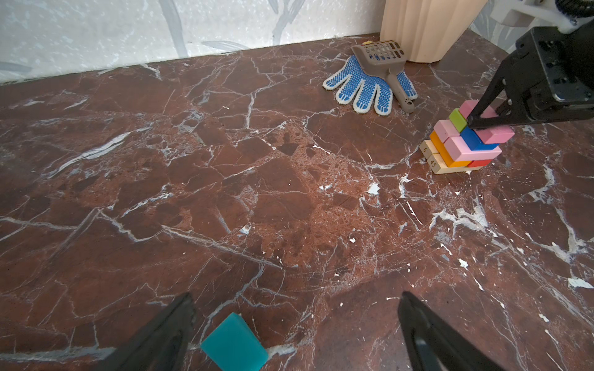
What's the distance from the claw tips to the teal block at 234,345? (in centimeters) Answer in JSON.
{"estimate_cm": 10.5}
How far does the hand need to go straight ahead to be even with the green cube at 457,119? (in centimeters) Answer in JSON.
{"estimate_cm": 22.8}
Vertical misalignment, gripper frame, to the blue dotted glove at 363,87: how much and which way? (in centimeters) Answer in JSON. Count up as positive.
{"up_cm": 6.5}
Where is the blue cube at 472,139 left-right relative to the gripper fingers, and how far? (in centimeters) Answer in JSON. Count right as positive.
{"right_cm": 23.0}
